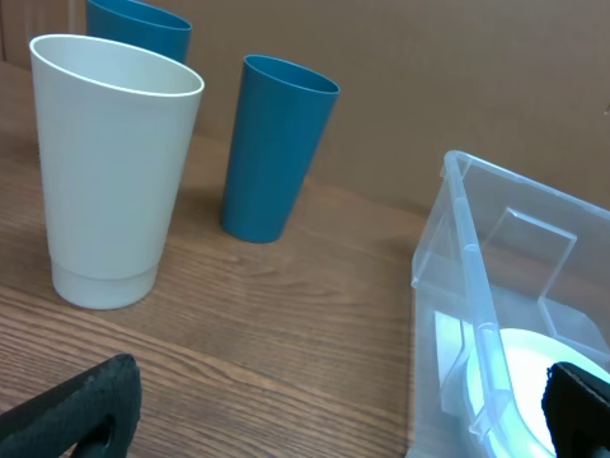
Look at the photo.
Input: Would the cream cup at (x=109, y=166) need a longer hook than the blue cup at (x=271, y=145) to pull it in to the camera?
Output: No.
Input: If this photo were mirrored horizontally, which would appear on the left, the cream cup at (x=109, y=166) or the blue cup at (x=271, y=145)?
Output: The blue cup.
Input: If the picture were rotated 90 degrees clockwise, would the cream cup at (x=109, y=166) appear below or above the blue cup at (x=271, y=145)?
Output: Above.
